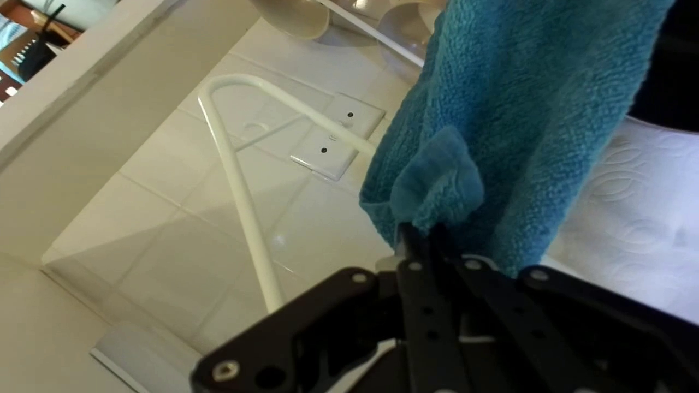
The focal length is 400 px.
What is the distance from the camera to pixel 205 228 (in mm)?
458

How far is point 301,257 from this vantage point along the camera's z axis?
43.1 centimetres

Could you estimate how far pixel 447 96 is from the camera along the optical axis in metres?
0.169

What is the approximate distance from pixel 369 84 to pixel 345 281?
1.475 feet

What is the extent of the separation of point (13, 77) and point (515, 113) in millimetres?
5060

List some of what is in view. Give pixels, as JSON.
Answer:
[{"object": "white hanger", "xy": [241, 201]}]

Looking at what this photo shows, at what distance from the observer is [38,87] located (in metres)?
0.580

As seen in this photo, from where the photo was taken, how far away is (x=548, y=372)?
0.075 metres

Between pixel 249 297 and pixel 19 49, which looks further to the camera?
pixel 19 49

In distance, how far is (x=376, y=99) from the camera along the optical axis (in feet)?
1.698

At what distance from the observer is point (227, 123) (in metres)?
0.527

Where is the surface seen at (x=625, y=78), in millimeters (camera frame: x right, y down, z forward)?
(92, -41, 135)

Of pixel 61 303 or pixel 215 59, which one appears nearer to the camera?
pixel 61 303

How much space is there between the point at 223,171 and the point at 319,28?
220 millimetres

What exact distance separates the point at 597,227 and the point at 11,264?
52.5 centimetres

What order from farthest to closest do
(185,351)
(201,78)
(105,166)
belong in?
(201,78), (105,166), (185,351)

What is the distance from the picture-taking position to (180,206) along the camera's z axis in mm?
476

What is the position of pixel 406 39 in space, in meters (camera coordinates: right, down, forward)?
(0.062, -0.183, 0.459)
